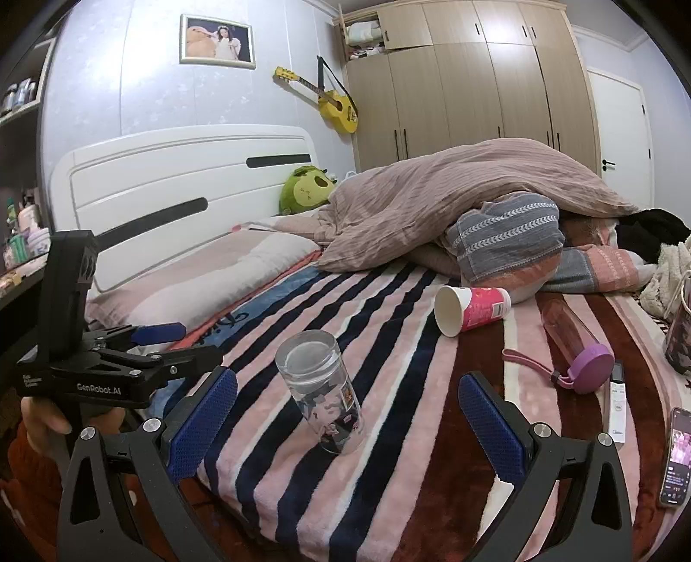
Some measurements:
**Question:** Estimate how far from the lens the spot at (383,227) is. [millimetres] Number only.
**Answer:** 671

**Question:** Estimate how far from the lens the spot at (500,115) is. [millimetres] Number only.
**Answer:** 1399

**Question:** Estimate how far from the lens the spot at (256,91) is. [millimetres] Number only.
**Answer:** 1116

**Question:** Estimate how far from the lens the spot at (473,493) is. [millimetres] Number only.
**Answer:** 177

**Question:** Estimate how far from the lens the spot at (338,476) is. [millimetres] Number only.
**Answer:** 231

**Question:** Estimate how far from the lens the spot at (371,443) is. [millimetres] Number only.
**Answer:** 261

